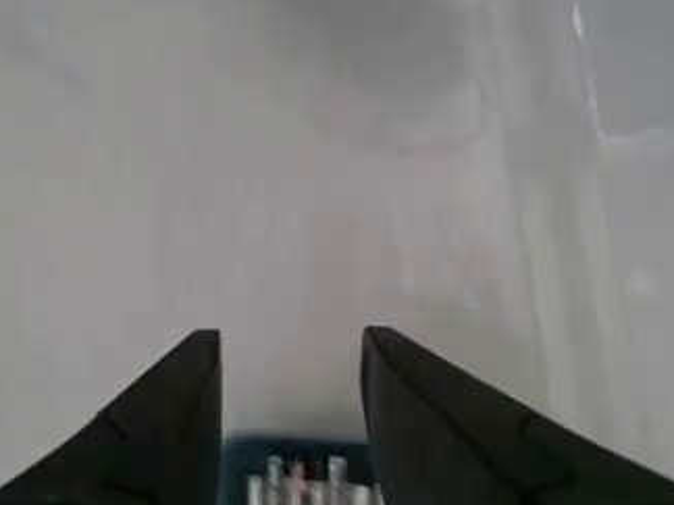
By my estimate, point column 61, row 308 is 36 centimeters from the camera.
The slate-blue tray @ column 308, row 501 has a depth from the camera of 32 centimeters.
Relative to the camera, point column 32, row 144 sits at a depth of 38 centimeters.
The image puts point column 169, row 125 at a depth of 37 centimeters.
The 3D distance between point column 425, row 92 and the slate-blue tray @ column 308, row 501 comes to 21 centimeters.
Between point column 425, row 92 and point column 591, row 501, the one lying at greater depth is point column 425, row 92.
